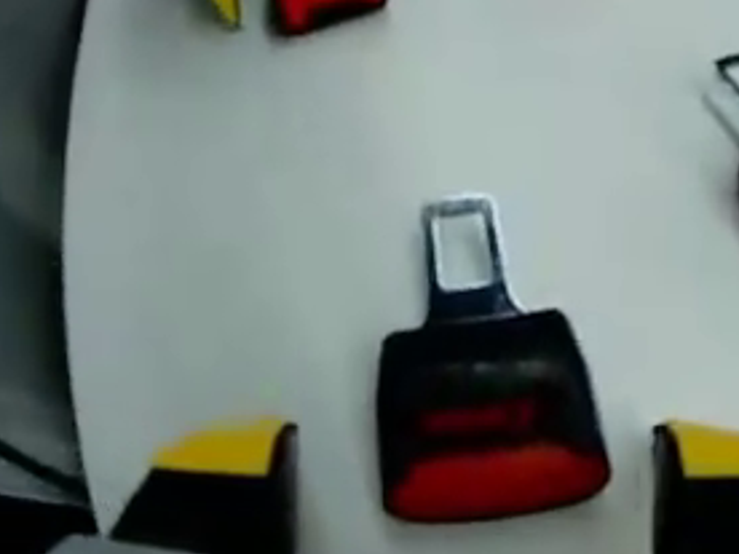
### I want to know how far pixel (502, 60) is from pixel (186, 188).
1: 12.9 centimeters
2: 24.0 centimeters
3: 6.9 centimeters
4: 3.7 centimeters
1

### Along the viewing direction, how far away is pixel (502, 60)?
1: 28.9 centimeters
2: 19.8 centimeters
2

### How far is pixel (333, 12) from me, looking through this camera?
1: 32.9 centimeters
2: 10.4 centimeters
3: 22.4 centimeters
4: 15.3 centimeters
3

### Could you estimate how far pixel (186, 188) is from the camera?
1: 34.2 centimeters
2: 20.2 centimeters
2

